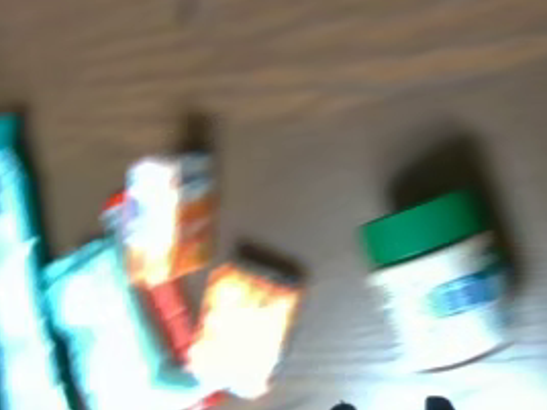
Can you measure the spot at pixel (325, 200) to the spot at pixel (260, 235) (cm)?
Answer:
5.0 cm
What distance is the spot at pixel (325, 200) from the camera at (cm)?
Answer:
41.0 cm
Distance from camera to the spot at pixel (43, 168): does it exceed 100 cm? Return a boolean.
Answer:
False
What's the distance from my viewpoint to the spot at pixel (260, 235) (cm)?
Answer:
43.1 cm
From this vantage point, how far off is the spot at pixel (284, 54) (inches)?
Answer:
16.2 in
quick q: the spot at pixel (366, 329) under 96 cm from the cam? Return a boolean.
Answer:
True
